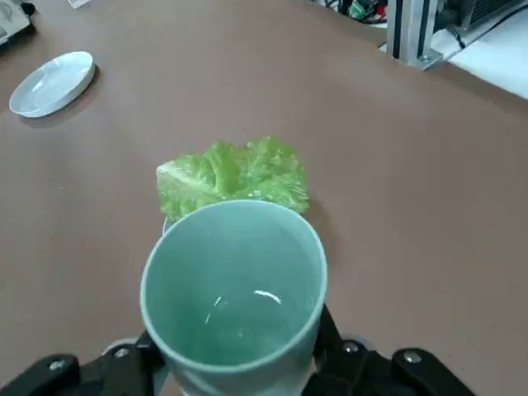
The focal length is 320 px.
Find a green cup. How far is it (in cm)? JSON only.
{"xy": [233, 282], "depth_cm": 16.7}
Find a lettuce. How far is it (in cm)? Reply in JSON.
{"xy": [265, 171], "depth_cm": 30.6}
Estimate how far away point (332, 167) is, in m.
0.358
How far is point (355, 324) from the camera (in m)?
0.267
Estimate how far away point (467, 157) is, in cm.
32.0
